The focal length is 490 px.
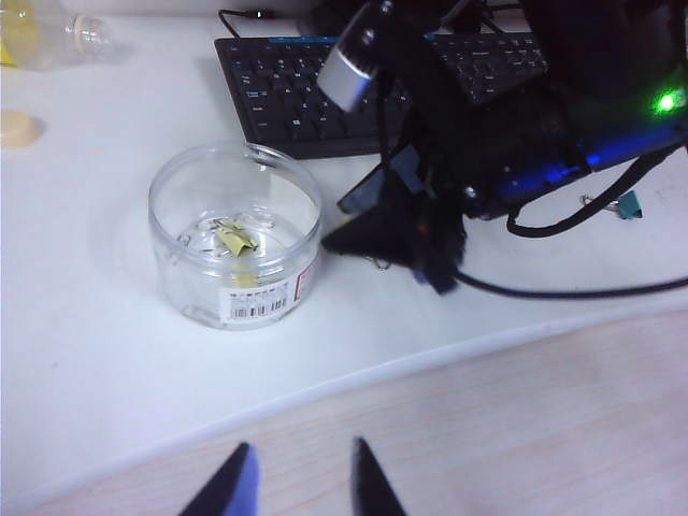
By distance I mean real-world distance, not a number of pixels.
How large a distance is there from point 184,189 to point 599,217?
0.34m

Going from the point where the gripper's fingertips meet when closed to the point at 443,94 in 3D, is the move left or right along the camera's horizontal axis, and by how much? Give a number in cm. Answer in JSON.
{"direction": "right", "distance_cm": 5.2}

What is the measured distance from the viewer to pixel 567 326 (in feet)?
1.17

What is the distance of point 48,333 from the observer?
280 mm

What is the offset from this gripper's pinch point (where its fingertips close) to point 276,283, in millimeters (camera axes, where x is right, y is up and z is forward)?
(-34, 24, 181)

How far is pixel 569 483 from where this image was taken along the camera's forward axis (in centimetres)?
33.5

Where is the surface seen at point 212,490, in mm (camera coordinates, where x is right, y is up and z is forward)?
(-23, -38, 81)

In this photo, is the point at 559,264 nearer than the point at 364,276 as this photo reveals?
No

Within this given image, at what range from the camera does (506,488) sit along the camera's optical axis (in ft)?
1.07

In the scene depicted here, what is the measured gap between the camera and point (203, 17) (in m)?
0.53

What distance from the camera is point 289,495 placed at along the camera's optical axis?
30.2 centimetres

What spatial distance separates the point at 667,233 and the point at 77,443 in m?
0.47

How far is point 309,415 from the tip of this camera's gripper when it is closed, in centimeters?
25.0

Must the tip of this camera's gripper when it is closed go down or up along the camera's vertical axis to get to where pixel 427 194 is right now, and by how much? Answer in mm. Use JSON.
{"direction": "up", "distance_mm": 72}

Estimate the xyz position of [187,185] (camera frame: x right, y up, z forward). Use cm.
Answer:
(-10.4, 4.7, 30.9)

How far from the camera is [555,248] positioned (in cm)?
39.5

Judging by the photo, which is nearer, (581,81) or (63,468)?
(581,81)

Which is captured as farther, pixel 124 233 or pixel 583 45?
pixel 124 233

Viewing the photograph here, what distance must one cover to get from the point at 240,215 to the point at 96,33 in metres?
0.22

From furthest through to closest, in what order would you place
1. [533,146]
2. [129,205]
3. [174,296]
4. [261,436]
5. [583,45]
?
[129,205] > [261,436] > [174,296] > [533,146] > [583,45]

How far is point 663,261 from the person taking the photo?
40.7 cm

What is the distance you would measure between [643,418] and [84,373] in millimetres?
389

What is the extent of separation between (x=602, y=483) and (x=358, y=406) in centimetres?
17.6

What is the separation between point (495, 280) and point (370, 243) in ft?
0.39

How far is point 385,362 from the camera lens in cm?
30.5

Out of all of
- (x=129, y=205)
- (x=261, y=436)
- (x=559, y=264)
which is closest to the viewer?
(x=261, y=436)

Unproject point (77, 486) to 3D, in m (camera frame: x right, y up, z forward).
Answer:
(-0.136, -0.112, 0.242)
